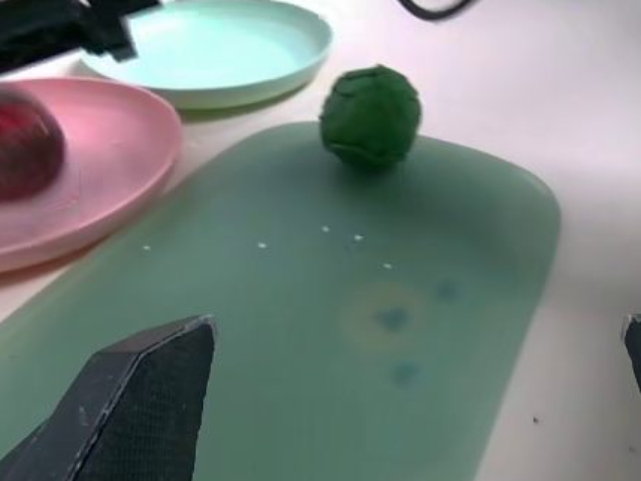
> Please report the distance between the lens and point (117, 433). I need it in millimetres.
67
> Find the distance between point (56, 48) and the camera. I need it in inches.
11
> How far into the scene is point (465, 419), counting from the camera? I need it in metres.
0.22
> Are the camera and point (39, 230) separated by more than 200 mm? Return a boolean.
true
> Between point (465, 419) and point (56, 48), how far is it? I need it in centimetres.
24
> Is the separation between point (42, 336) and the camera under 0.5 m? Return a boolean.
true
